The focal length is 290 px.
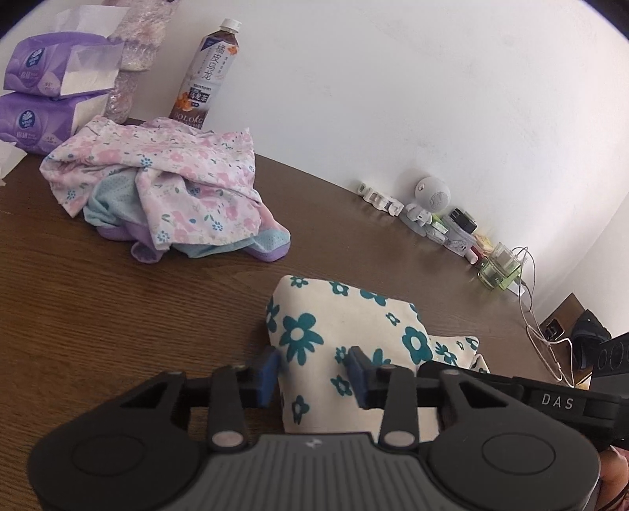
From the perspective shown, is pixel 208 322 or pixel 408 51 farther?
pixel 408 51

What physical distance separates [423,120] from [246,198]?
47.8cm

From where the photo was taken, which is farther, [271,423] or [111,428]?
[271,423]

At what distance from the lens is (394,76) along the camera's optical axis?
17.76 inches

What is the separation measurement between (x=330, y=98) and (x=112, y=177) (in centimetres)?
43.0

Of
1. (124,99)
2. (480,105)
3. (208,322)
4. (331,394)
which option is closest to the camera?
(331,394)

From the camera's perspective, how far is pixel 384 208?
617 millimetres

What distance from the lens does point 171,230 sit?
185 millimetres

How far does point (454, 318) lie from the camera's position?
1.333 feet

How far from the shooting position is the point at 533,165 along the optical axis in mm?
658

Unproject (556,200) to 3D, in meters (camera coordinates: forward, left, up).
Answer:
(0.779, -0.903, 0.316)

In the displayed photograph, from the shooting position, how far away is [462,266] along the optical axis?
2.182 feet

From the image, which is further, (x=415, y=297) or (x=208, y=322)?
(x=415, y=297)

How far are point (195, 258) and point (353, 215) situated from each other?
0.33m

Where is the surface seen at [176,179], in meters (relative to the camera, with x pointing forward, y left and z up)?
(0.227, 0.122, 0.094)

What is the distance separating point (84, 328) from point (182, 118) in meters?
0.38

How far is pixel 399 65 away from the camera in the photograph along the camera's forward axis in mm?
435

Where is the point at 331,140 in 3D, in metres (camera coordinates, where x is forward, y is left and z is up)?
(0.530, -0.035, 0.285)

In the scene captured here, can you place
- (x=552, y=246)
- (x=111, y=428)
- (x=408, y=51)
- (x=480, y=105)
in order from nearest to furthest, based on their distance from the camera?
(x=111, y=428)
(x=408, y=51)
(x=480, y=105)
(x=552, y=246)

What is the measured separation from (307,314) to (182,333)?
0.08 m

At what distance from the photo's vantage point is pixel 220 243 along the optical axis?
224 mm

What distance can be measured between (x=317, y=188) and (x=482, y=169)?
1.574 feet

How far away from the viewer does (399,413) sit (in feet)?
0.23
